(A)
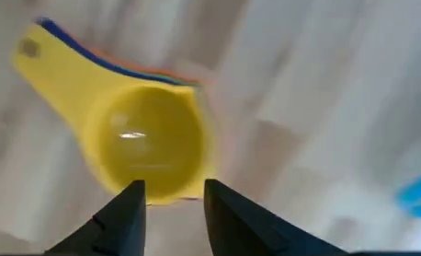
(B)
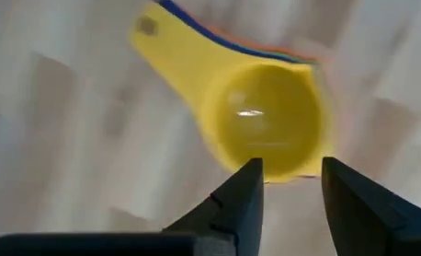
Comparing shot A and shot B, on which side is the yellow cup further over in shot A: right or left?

left

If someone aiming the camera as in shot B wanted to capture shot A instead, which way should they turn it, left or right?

right

